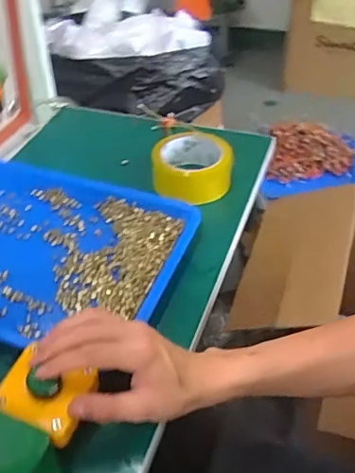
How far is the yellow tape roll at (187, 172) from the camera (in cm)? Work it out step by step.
Endpoints: (151, 165), (233, 165)
Physical span ≈ 10.6 cm
Apparent span = 233 − 151 = 82 px
Focal length ≈ 540 px
Depth = focal length × physical span / apparent span = 540 × 10.6 / 82 = 69.8 cm
